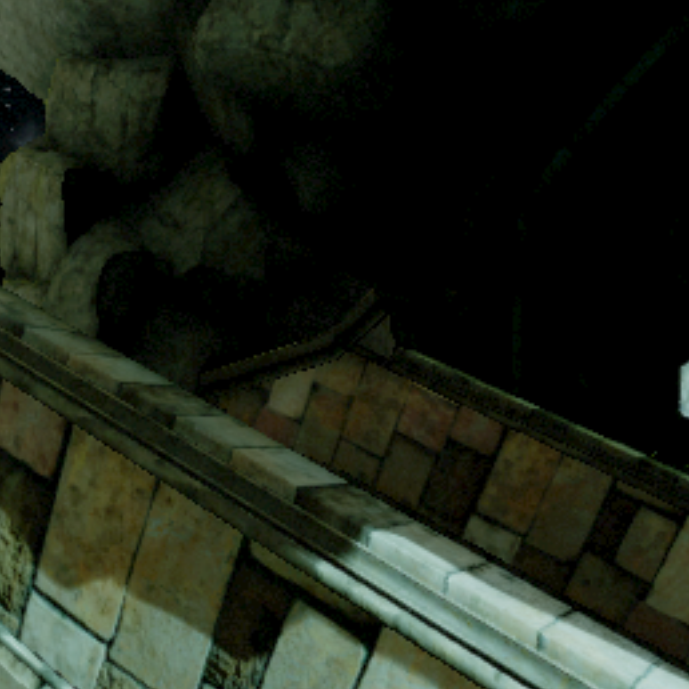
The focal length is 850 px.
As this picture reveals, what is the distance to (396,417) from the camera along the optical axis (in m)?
10.2

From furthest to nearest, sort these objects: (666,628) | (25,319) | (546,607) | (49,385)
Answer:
1. (666,628)
2. (25,319)
3. (49,385)
4. (546,607)

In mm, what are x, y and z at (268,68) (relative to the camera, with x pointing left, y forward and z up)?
(897, 11253, 3098)

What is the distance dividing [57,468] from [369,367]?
6127mm

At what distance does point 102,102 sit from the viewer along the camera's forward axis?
13.4 meters

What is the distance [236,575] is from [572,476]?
583 cm

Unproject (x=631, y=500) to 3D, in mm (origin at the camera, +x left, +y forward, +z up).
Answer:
(-2938, 8538, -1648)

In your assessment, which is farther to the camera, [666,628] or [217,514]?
[666,628]

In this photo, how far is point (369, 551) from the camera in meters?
3.58

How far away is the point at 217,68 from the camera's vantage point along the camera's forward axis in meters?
11.7

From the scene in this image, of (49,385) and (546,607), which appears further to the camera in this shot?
(49,385)

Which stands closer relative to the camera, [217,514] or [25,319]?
[217,514]

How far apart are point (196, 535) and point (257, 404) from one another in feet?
24.1

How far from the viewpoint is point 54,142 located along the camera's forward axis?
14.2 metres

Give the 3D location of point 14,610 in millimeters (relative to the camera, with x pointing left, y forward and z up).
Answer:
(1915, 4766, -1562)

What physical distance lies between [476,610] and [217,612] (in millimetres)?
1316

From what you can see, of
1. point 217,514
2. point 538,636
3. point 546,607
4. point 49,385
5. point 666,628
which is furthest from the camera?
point 666,628

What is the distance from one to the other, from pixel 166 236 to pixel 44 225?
2010mm

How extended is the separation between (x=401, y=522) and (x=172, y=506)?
3.73ft

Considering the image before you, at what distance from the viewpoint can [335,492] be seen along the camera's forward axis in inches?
157

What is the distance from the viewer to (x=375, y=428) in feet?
33.9

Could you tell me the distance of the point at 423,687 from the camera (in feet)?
10.8

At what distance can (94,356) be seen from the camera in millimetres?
4924
